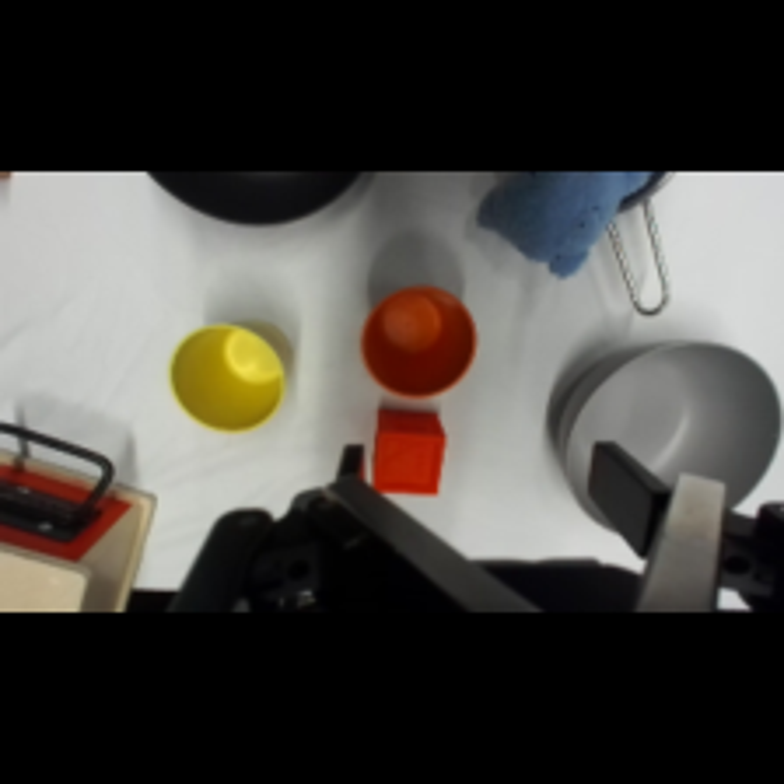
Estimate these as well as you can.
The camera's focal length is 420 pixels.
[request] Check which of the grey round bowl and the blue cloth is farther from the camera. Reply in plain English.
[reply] My answer is the grey round bowl.
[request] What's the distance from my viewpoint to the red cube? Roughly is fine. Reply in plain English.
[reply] 352 mm or so.
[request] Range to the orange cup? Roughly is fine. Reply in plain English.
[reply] About 368 mm.
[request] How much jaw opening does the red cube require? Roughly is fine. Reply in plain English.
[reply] Roughly 58 mm.
